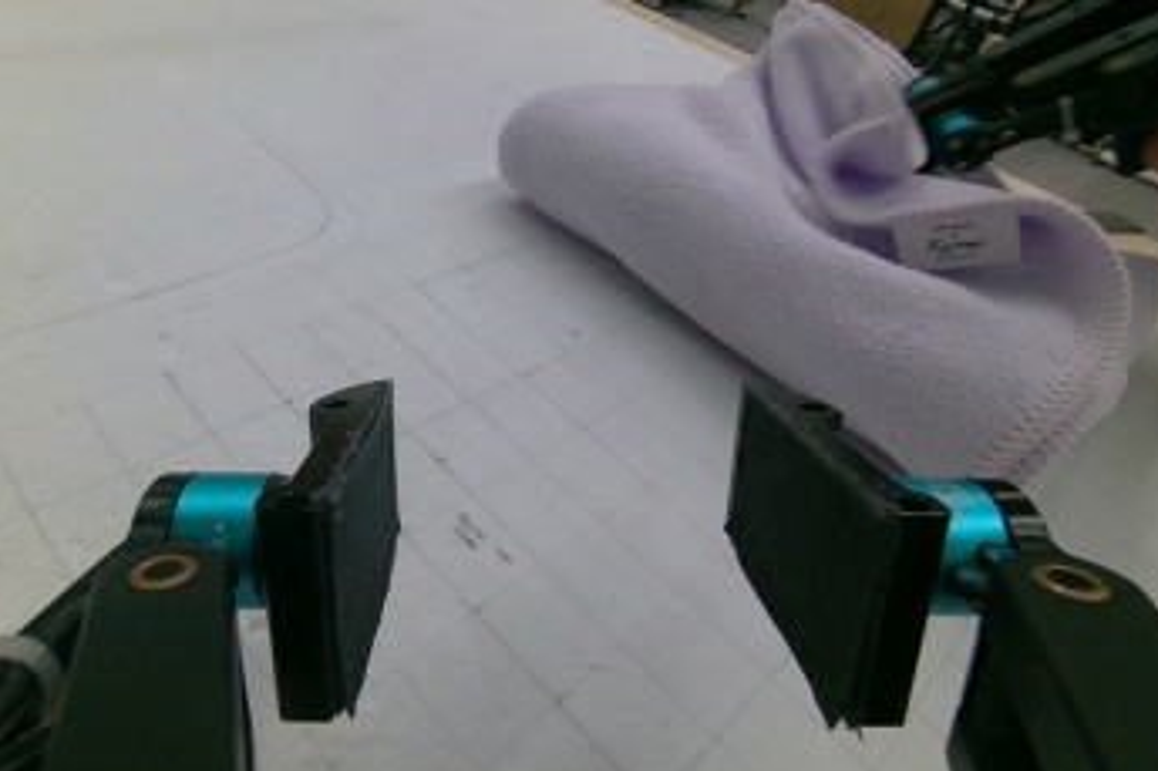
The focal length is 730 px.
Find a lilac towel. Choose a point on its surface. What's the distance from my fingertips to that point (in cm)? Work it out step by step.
Where the fingertips would meet: at (557, 452), depth ≈ 11.4 cm
Lilac towel: at (745, 186), depth ≈ 21.6 cm
Forward = object depth - fingertip depth = 21.6 - 11.4 = 10.2 cm
Right of the fingertips ≈ 6.4 cm
Down from the fingertips ≈ -7.2 cm
Distance = sqrt(forward^2 + right^2 + down^2) = sqrt(10.2^2 + 6.4^2 + (-7.2)^2) = 14.0 cm
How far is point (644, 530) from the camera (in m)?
0.172
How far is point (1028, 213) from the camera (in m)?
0.190
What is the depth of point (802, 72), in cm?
26.5
